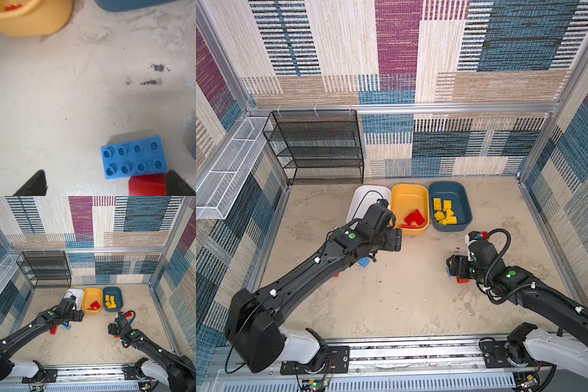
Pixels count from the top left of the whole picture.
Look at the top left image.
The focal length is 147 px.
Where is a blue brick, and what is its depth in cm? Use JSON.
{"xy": [134, 157], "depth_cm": 14.9}
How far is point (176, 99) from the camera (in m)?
0.162
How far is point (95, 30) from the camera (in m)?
0.210
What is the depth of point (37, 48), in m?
0.240
